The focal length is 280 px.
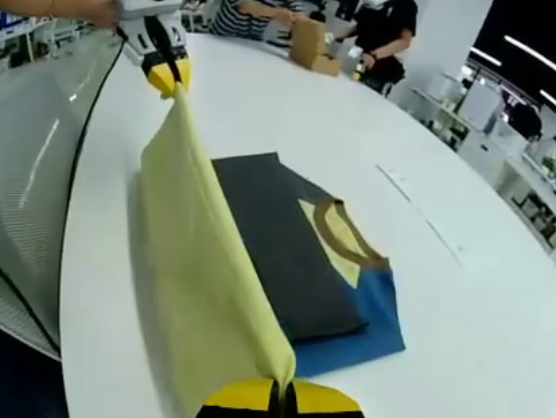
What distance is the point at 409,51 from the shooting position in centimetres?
232.0

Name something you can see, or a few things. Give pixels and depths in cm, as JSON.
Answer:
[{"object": "blue template", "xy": [365, 332], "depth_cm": 26.4}]

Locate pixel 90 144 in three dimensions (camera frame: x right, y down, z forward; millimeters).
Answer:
(-318, -121, 408)

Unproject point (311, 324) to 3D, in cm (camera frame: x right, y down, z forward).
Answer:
(3.1, 10.5, 24.5)

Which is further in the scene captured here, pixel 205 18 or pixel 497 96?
pixel 205 18

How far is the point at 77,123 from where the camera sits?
1.439 ft

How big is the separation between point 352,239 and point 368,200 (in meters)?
0.130

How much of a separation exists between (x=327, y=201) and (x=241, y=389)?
0.358 m

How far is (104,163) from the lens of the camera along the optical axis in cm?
37.5

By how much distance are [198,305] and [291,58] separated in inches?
56.80

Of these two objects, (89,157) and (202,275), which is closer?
(202,275)

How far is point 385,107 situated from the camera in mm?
1086

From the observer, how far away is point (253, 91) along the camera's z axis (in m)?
0.760

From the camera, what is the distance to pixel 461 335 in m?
0.302

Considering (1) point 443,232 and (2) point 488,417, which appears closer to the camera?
(2) point 488,417

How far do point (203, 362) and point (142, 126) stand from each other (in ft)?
1.520

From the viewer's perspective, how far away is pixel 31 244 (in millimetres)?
223

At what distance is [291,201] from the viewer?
0.377m
